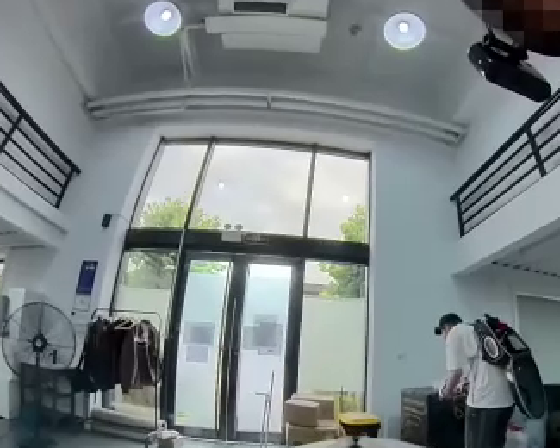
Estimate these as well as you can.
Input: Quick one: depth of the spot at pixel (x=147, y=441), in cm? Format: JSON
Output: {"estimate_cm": 214.0}
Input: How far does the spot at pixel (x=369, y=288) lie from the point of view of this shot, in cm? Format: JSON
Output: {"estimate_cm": 316.8}
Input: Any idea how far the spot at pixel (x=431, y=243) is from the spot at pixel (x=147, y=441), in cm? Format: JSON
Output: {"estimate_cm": 436.3}
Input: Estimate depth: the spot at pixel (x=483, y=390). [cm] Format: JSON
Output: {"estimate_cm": 111.8}
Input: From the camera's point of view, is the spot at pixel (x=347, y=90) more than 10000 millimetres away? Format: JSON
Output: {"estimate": false}
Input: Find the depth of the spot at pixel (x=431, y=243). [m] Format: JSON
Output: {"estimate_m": 3.277}
